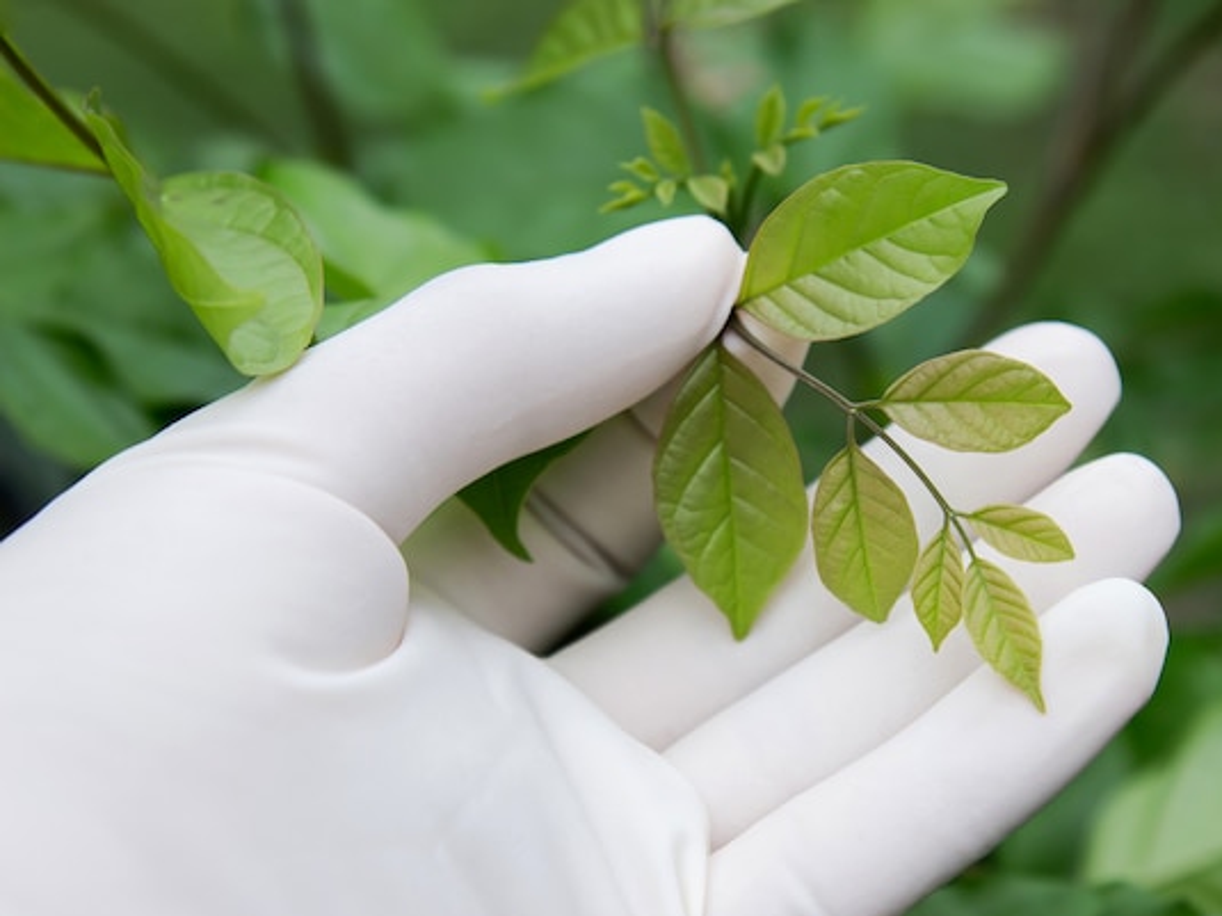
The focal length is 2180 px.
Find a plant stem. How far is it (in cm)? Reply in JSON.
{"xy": [855, 416], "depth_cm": 33.4}
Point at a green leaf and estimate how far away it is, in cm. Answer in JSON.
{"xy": [729, 487], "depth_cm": 35.1}
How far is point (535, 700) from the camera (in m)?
0.363
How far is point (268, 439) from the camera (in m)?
0.332
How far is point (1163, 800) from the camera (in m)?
0.485
